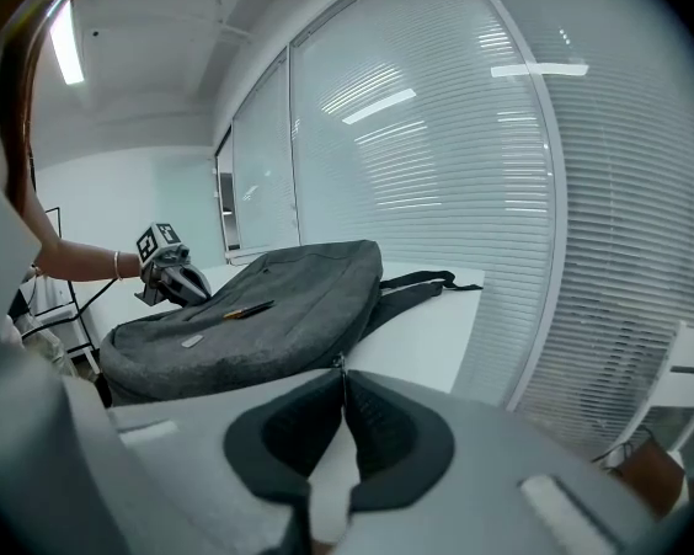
(1) Tell me the distance from the camera to point (283, 208).
A. 185.0 cm
B. 37.3 cm
C. 108.5 cm
D. 63.6 cm
Solution: C
(2) Point (230, 224) is further than point (291, 297) by how much?
A. 319.7 cm
B. 208.2 cm
C. 135.5 cm
Solution: B
(3) Along the viewing direction, how far away is point (383, 357)?
A. 9.0 cm
B. 33.8 cm
C. 17.4 cm
D. 65.6 cm
Solution: C
(4) Please tell me the depth of point (307, 239) as seen from the camera.
A. 99.7 cm
B. 52.9 cm
Solution: A
(5) How far back from the lens is point (411, 355)?
A. 183.0 cm
B. 83.5 cm
C. 38.1 cm
D. 17.4 cm
Solution: D
(6) What's the range from the camera to point (389, 355)?
A. 17.7 cm
B. 9.6 cm
Solution: A
